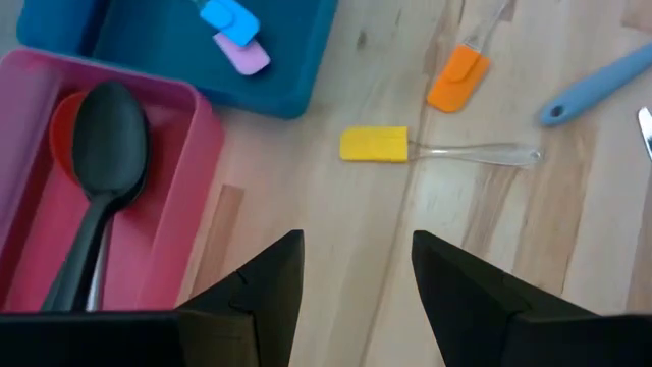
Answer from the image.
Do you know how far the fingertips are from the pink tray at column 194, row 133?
About 19.3 cm.

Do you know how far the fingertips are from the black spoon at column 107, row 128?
About 27.9 cm.

